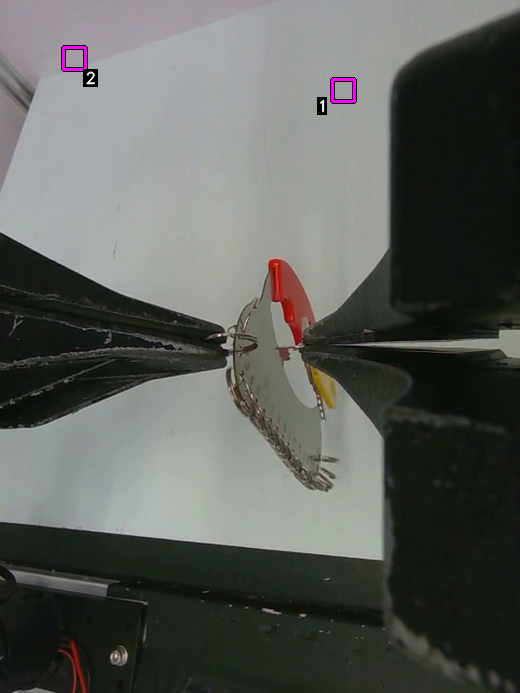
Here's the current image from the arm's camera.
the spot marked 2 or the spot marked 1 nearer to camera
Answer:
the spot marked 1
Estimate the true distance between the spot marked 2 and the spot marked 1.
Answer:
roughly 18.7 inches
